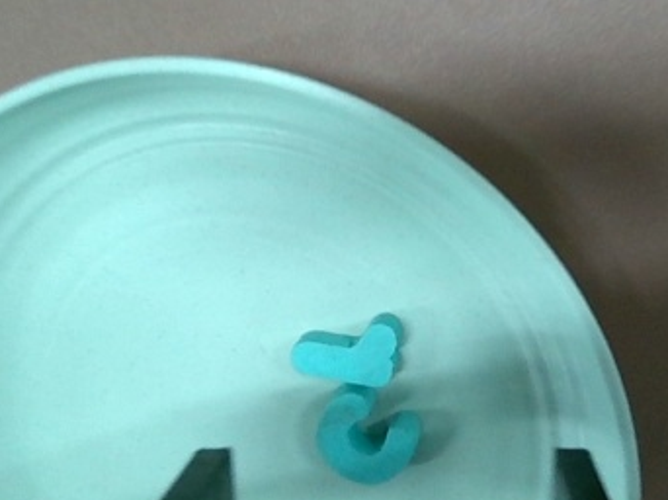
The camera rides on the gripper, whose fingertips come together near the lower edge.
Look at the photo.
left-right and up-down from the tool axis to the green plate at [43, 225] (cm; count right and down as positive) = -8.7, -5.2
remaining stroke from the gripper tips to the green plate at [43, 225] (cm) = 2.6
